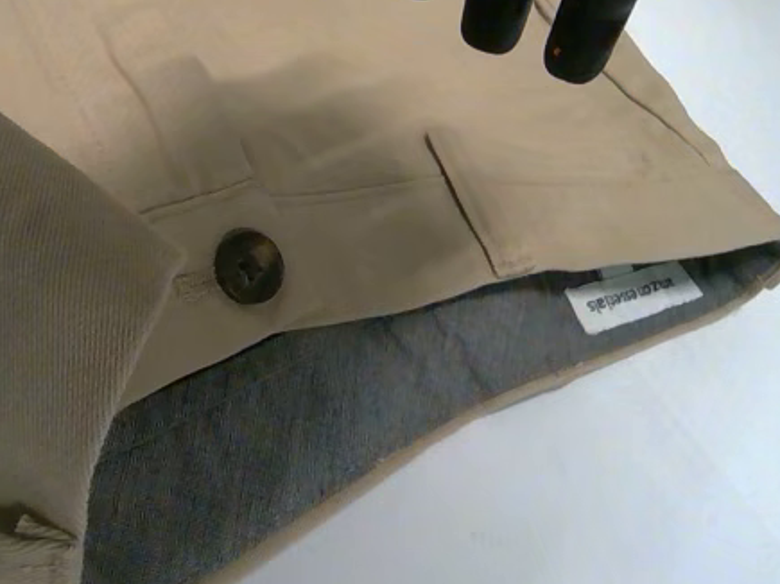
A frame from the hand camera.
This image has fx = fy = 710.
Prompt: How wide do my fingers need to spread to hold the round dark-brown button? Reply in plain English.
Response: It's about 2 centimetres across.

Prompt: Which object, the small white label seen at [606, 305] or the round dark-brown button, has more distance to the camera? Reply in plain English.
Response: The small white label, it's more distant.

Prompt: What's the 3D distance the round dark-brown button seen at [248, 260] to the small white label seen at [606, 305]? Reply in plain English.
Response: approx 14 centimetres

